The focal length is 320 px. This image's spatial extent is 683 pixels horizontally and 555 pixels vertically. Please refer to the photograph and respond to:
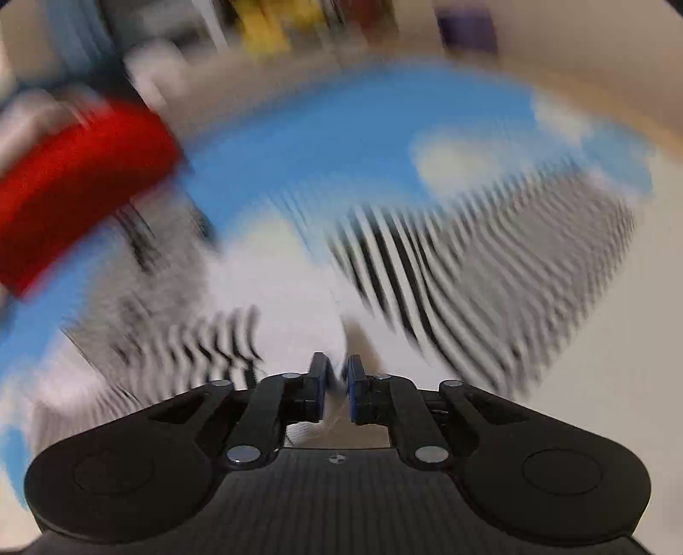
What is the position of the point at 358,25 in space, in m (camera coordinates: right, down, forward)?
(0.071, -0.989, 0.918)

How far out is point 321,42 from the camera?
0.923 m

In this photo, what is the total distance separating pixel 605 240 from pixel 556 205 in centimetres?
7.4

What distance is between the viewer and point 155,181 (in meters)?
0.578

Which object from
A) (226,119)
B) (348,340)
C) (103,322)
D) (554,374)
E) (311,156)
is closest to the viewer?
(554,374)

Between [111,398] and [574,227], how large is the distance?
0.529m

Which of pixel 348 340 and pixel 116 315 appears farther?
pixel 116 315

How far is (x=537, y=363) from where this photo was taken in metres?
0.201

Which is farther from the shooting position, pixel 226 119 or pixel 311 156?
pixel 226 119

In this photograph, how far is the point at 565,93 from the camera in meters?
0.513

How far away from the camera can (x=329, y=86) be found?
851 millimetres

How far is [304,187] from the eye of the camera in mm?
450

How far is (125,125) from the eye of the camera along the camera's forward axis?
529 millimetres

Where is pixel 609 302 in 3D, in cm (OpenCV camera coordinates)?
(24.1, 1.5, 21.0)

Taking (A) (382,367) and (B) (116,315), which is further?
(B) (116,315)

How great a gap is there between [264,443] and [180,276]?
0.315 meters

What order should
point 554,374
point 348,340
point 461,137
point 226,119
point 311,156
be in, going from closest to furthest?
point 554,374 → point 348,340 → point 461,137 → point 311,156 → point 226,119

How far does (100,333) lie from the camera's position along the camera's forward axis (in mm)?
327

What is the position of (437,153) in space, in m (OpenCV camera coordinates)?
(0.144, -0.196, 0.431)

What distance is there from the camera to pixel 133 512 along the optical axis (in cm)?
3.4

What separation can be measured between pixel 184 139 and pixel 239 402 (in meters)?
1.076

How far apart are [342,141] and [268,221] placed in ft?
0.758

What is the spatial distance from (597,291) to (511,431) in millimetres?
255
